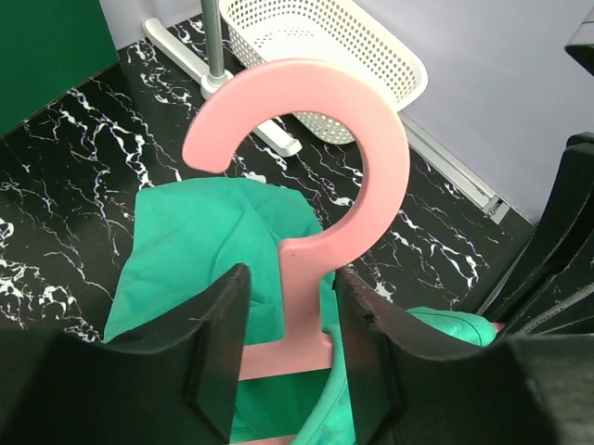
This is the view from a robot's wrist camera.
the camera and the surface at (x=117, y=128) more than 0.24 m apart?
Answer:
Yes
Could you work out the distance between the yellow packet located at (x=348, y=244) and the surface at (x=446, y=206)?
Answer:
I don't see a yellow packet.
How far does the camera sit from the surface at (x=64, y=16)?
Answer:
About 0.499 m.
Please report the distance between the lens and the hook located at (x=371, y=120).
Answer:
The hook located at (x=371, y=120) sits about 0.114 m away.
